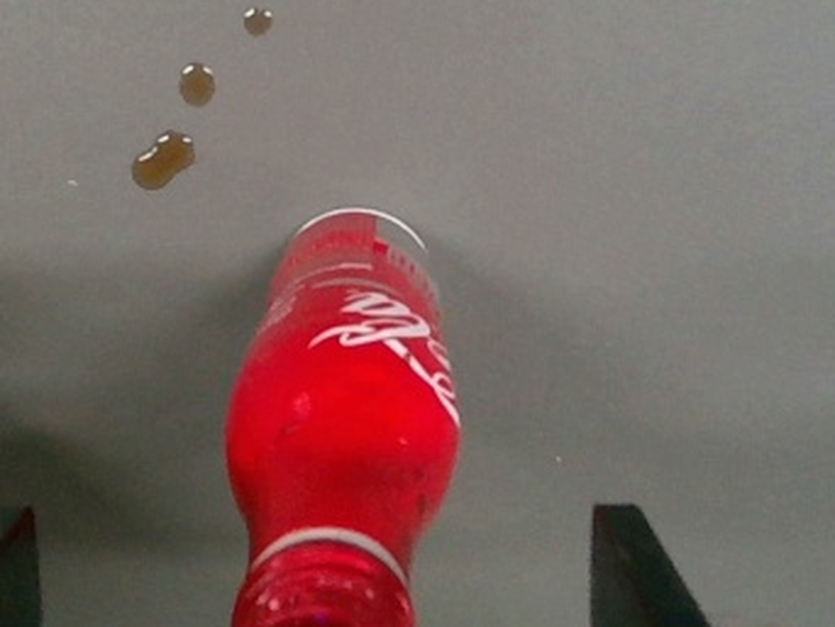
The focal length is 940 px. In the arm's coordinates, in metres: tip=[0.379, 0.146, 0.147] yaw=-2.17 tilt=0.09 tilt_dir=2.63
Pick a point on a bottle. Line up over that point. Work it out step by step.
Bottle: at (347, 447)
Spot straight below the gripper: (304, 523)
Offset right in the image ≈ 0.007 m
Offset up in the image ≈ 0.001 m
Image right, in the arm's axes = (cos(yaw), sin(yaw)) = (cos(-2.17), sin(-2.17)) = (-0.564, -0.826)
Image up, in the arm's axes = (-sin(yaw), cos(yaw)) = (0.826, -0.564)
Move = offset right * image right + offset up * image up = 0.007 * (-0.564, -0.826) + 0.001 * (0.826, -0.564) = (-0.003, -0.006) m
New position = tip + move = (0.379, 0.146) + (-0.003, -0.006) = (0.376, 0.140) m
Distance to move = sqrt((-0.003)^2 + (-0.006)^2) = 0.007 m
Lined up before moving (within 0.02 m)? 0.007 < 0.02, so yes
